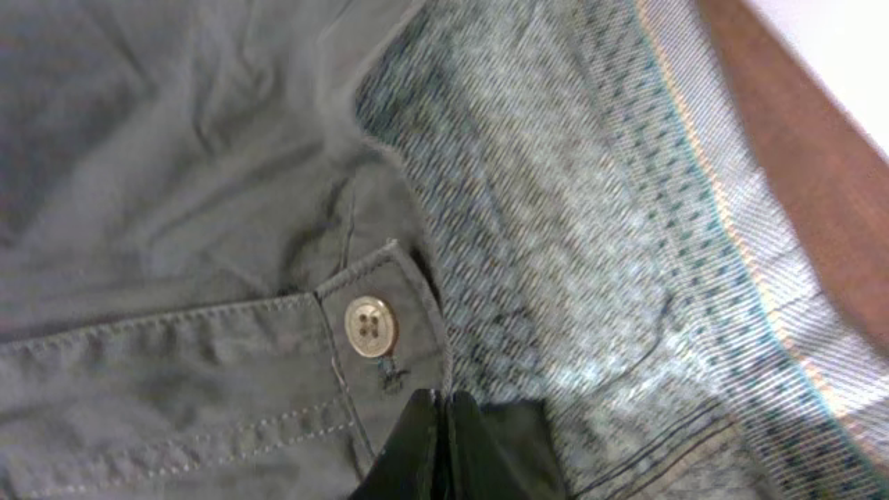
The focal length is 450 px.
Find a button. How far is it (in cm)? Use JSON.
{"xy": [370, 324], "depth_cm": 13.3}
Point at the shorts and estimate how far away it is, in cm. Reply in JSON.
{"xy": [209, 209], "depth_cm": 14.0}
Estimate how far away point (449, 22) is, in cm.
16.8
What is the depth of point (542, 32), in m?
0.17
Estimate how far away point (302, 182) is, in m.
0.15
